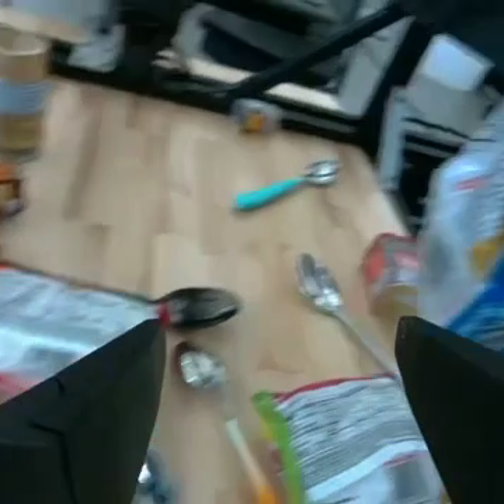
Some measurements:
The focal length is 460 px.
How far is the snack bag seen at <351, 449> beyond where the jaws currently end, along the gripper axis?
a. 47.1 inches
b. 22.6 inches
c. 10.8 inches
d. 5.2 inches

d

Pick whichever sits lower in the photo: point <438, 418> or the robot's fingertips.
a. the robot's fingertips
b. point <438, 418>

b

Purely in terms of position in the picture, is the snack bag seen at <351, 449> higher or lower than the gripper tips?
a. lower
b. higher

a

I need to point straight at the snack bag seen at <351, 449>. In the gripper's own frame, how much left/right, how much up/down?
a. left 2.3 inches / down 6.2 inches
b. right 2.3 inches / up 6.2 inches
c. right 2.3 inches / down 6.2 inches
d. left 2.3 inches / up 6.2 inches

c

